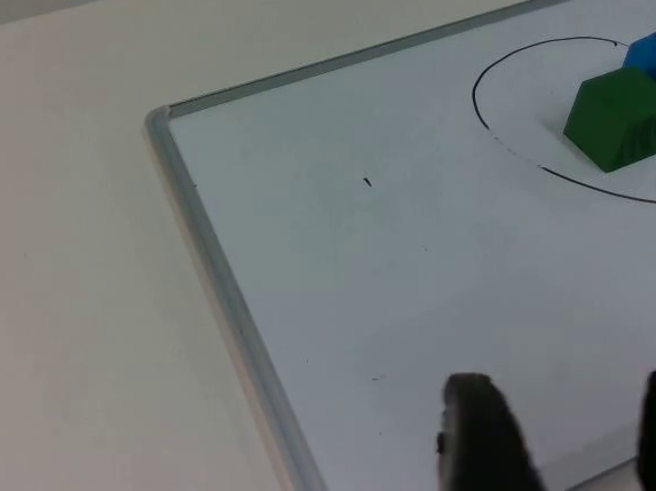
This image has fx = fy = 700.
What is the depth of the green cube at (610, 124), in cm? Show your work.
Real size ≈ 7.0 cm
Edges: (610, 73), (610, 171)
Size in the image = 171 - 73 = 98 px
Distance = focal length · real size / size in the image = 700 · 7.0 / 98 = 50.0 cm
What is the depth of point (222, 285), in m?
0.467
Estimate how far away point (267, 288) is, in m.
0.463
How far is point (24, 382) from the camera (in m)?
0.426
